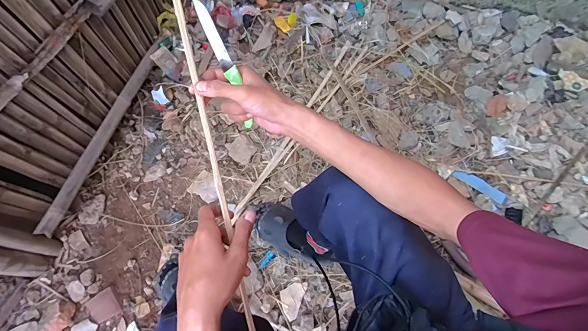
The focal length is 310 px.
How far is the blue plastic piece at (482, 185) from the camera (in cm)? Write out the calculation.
Opposite edges: (455, 170), (505, 201)
True size: about 20.8 cm
Apparent size = sqrt((505 - 455)^2 + (201 - 170)^2) = 59 px
Depth = focal length * true size / apparent size = 310 * 20.8 / 59 = 109.3 cm
